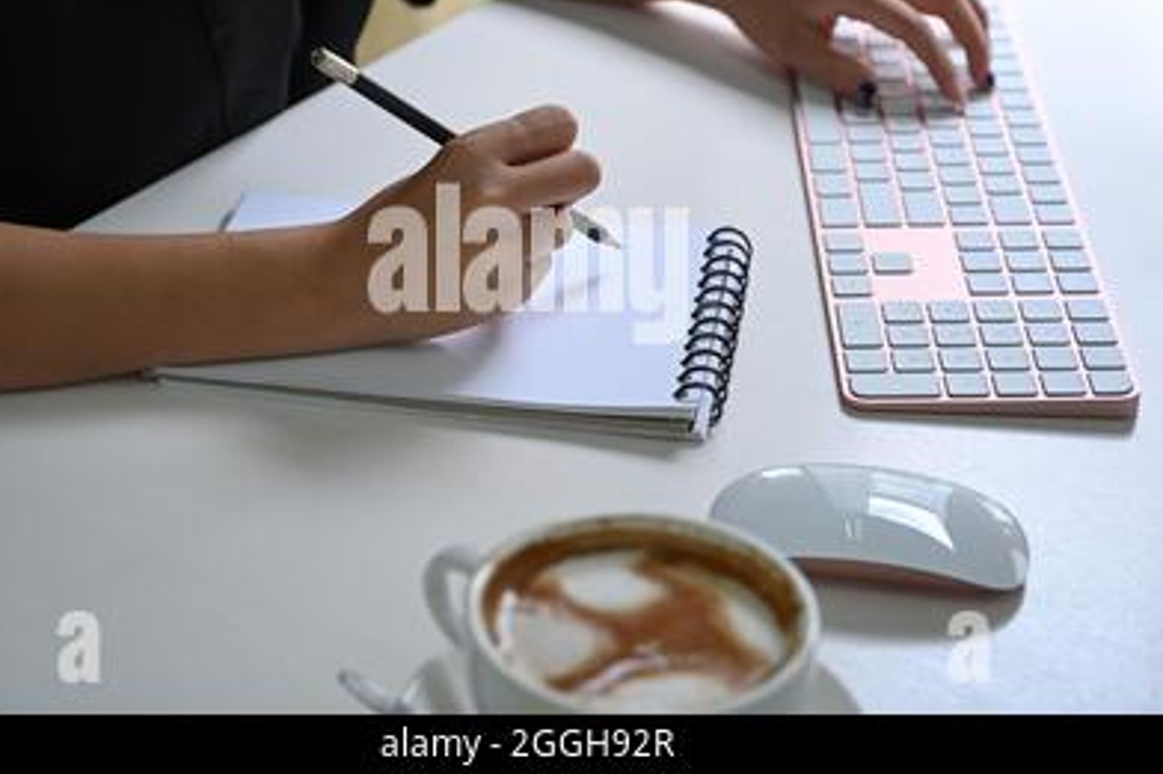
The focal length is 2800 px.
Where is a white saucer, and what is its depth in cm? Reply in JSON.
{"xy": [455, 692], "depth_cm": 77.9}
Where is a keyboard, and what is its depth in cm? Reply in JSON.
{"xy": [953, 244], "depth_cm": 106.4}
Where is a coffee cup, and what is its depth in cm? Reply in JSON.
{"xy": [627, 618], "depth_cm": 74.7}
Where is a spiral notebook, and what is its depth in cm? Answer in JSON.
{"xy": [553, 342], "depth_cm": 99.0}
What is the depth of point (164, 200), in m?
1.097
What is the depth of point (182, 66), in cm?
119.7
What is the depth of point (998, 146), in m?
1.151
